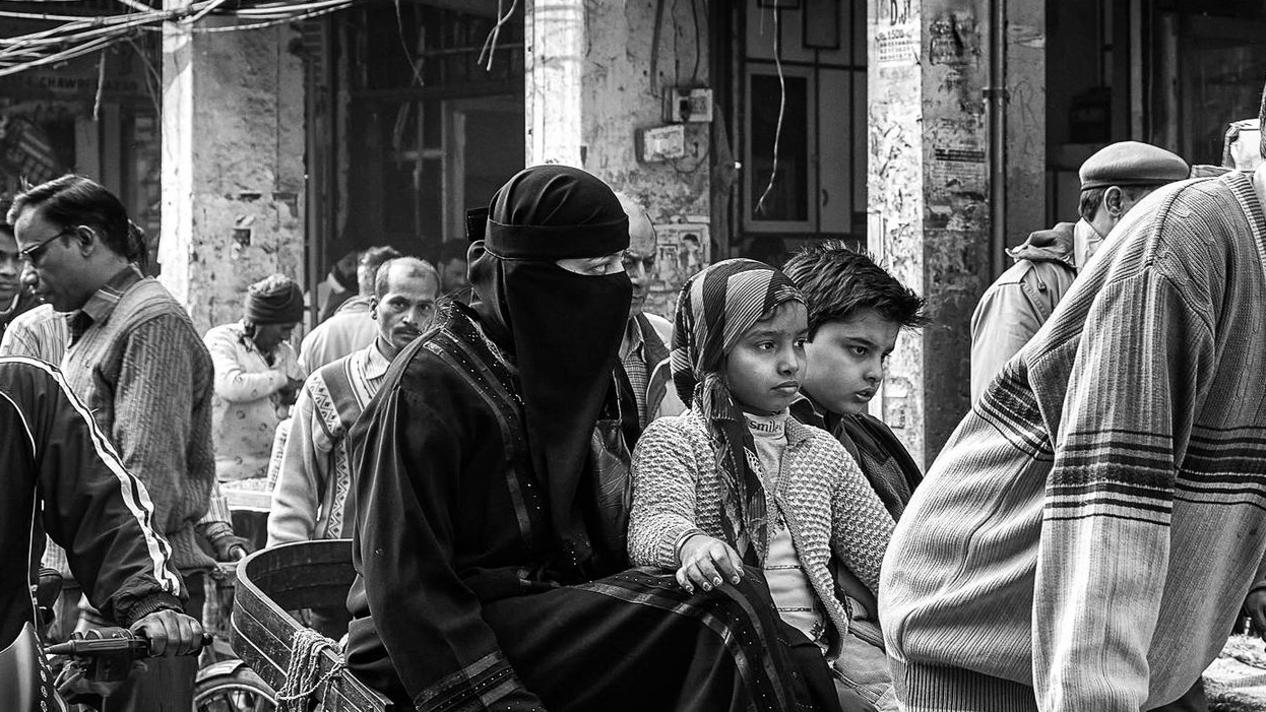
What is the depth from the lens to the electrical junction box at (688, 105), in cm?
1019.5
